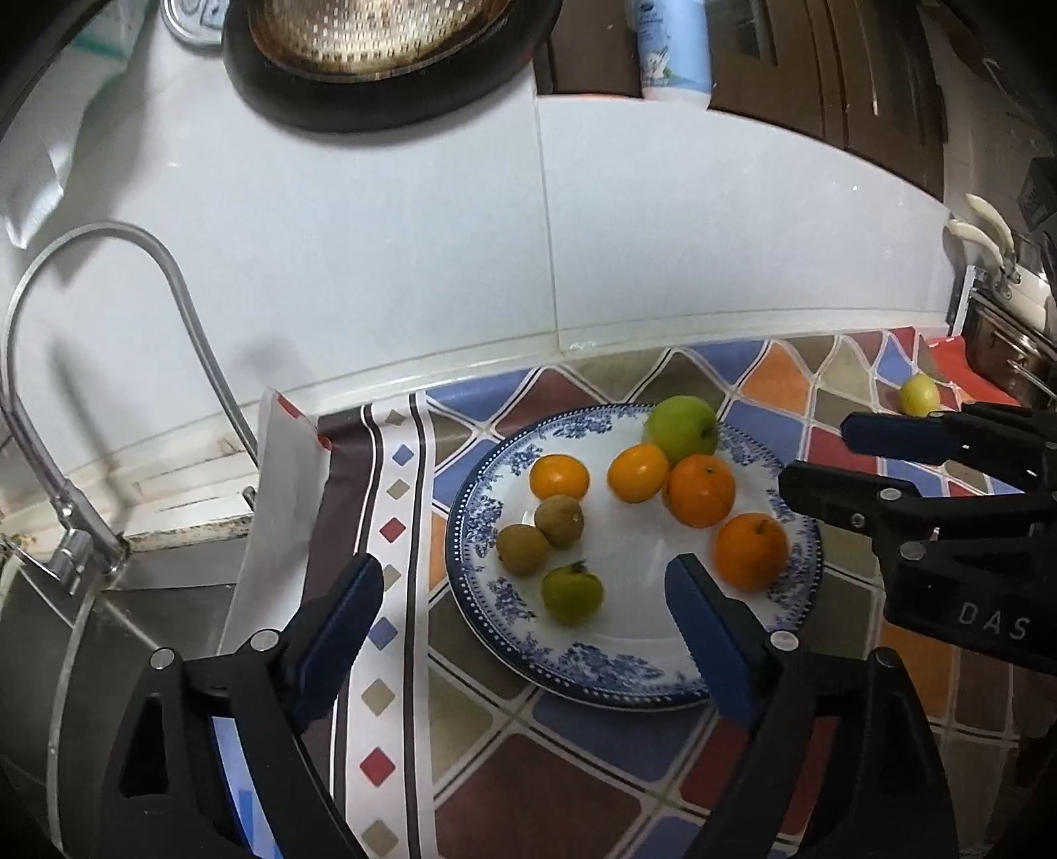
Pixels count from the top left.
Quick one: is the green apple farther from the lens than the blue-and-white plate at (x=633, y=667), or closer? Answer: farther
If someone slid the green apple over to the blue-and-white plate at (x=633, y=667), would it travel up or down in the frame? Answer: down
I'm curious, is the small green fruit at (x=571, y=593) wider than 4 cm? Answer: no
In the frame, which way do you look from the small green fruit at (x=571, y=593) to find the green apple: down or up? Answer: up
